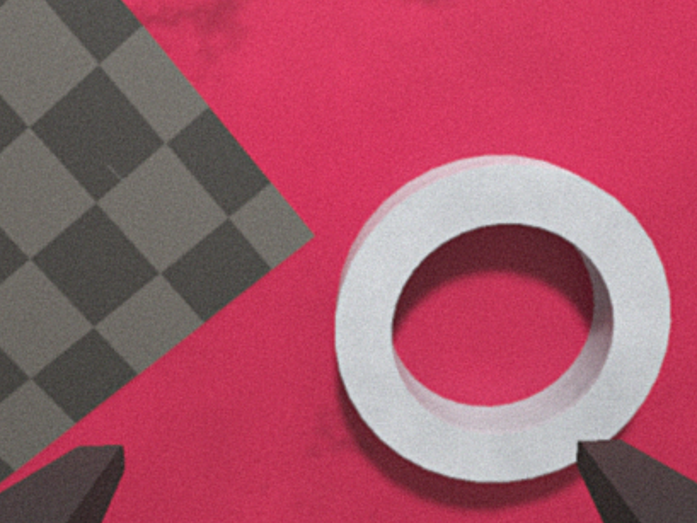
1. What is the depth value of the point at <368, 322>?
0.278 m
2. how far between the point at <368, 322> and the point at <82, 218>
0.108 m
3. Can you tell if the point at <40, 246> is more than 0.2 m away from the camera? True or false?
True
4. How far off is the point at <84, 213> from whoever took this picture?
0.293 m
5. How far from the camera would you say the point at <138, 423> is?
0.313 m
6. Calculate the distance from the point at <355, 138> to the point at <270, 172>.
0.032 m
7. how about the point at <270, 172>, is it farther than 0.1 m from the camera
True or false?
True
